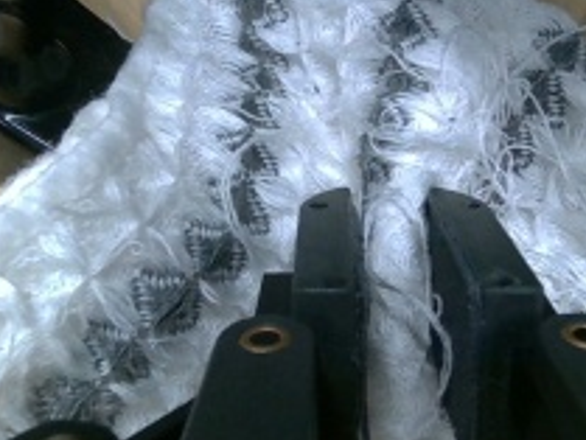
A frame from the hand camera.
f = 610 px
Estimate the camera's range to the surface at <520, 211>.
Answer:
10.4 centimeters
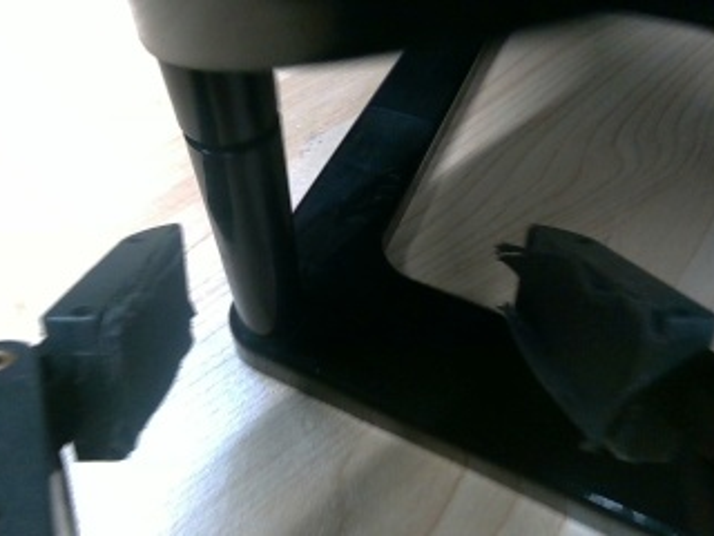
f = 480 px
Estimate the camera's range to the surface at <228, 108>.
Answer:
7.9 centimeters
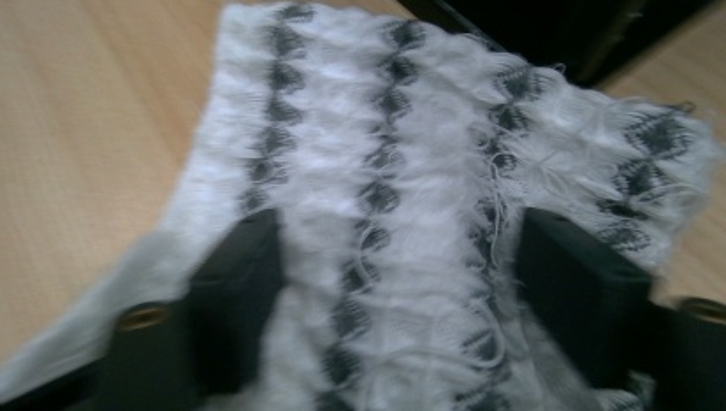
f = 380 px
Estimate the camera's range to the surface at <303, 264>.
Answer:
9.9 centimeters
